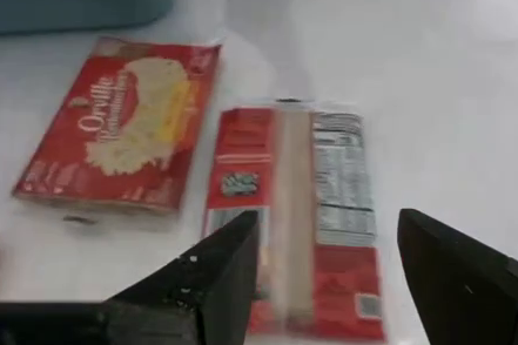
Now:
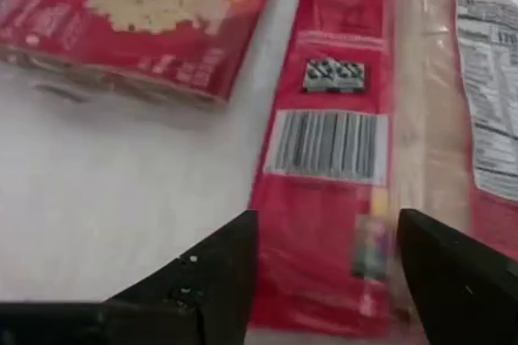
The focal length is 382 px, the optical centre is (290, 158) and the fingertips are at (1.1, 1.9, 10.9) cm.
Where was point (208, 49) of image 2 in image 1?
[164, 178]
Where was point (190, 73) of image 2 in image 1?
[154, 196]
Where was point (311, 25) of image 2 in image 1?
[225, 150]
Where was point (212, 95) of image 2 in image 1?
[169, 208]
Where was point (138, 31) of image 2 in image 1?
[120, 173]
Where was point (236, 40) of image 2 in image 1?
[180, 169]
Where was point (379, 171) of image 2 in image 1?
[265, 239]
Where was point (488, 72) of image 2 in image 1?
[332, 166]
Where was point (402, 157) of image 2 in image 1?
[277, 230]
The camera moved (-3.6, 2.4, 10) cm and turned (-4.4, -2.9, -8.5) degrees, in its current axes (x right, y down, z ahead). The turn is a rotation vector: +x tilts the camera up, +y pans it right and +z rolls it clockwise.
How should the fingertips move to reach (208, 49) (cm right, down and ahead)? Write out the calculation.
Same point in image 1: (164, 178)
Lens distortion: small
Without the rotation = (164, 178) rotated by (4.4, 2.9, 8.5) degrees = (186, 132)
Shift in y = 132 - 49 = 83 px
Pixels from centre = 132 - 158 = -26 px
Depth = (focal length * move down - pixels from centre * move ahead) / shift = (382 * 2.4 - (-26) * 10) / 83 = (916.8 - (-260)) / 83 = 1176.8 / 83 = 14.2 cm
Right of the camera = (x - centre x) * depth / focal length = (208 - 290) * 14.2 / 382 = -3.0 cm
Down from the camera = (y - centre y) * depth / focal length = (49 - 158) * 14.2 / 382 = -4.1 cm
Offset = (right, down, depth) - fingertips = (-3.0, -4.1, 14.2) - (1.1, 1.9, 10.9) = (-4.1, -6.0, 3.3) cm
Between the fingers? no
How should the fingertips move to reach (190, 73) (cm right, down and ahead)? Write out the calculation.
Same point in image 1: (154, 196)
Lens distortion: small
Without the rotation = (154, 196) rotated by (4.4, 2.9, 8.5) degrees = (174, 148)
Shift in y = 148 - 73 = 75 px
Pixels from centre = 148 - 158 = -10 px
Depth = (focal length * move down - pixels from centre * move ahead) / shift = (382 * 2.4 - (-10) * 10) / 75 = (916.8 - (-100)) / 75 = 1016.8 / 75 = 13.6 cm
Right of the camera = (x - centre x) * depth / focal length = (190 - 290) * 13.6 / 382 = -3.6 cm
Down from the camera = (y - centre y) * depth / focal length = (73 - 158) * 13.6 / 382 = -3.0 cm
Offset = (right, down, depth) - fingertips = (-3.6, -3.0, 13.6) - (1.1, 1.9, 10.9) = (-4.7, -4.9, 2.7) cm
Between the fingers? no
